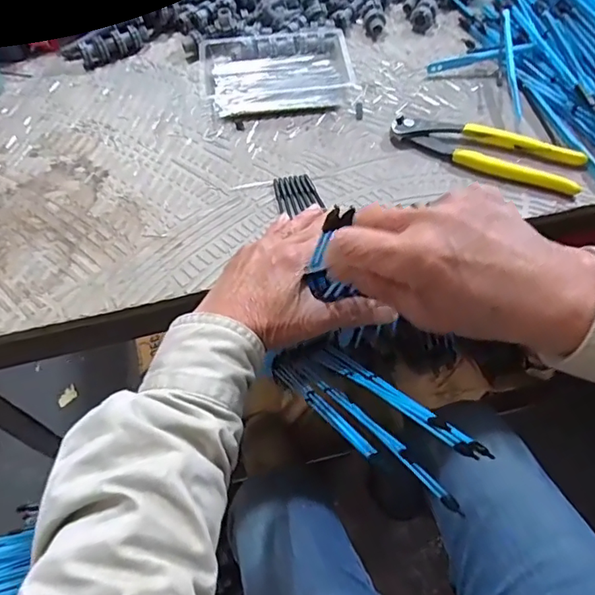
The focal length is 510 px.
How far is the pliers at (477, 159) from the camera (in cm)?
45.5
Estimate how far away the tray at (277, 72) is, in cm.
51.8
